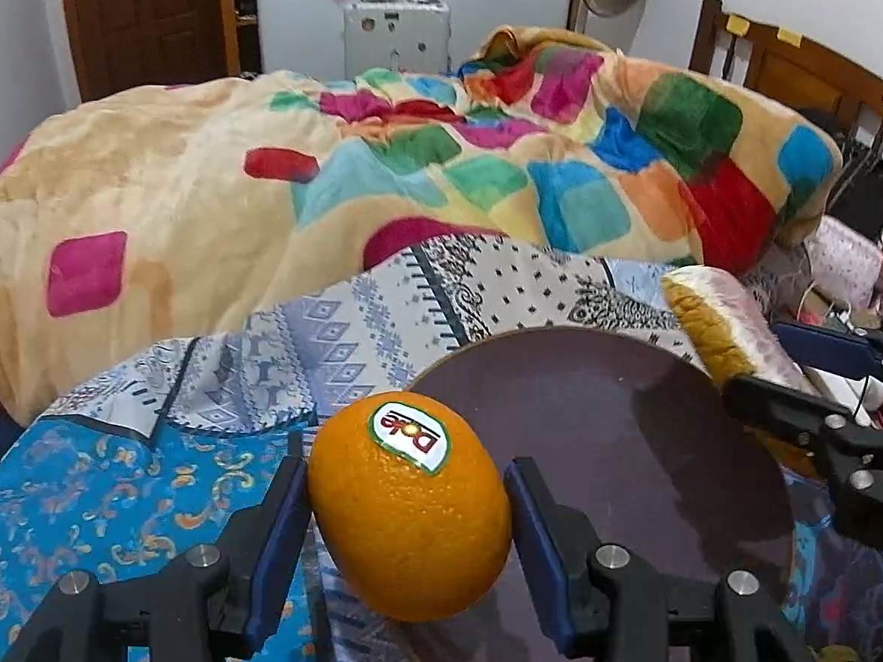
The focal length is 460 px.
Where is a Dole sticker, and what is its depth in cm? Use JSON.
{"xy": [411, 438], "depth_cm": 9.8}
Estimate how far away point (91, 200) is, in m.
0.39
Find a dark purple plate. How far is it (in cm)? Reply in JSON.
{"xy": [634, 467], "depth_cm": 19.0}
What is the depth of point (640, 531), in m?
0.17
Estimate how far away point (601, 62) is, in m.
0.60
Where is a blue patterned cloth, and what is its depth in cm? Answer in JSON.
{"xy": [110, 505], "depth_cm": 17.1}
